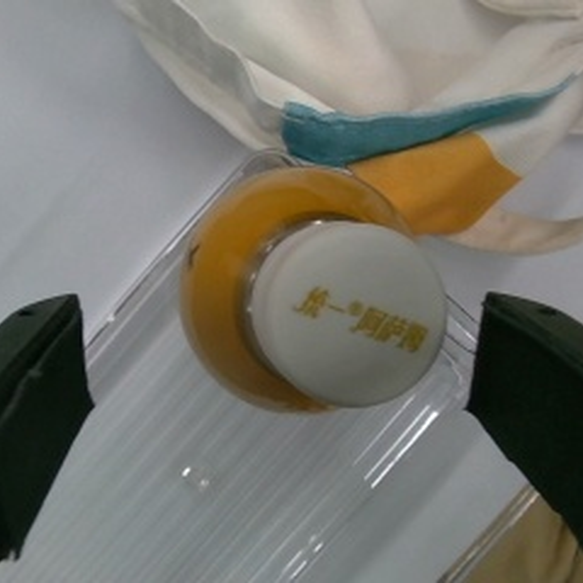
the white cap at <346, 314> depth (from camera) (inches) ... 3
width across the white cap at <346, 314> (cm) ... 3
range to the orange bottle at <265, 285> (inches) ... 3
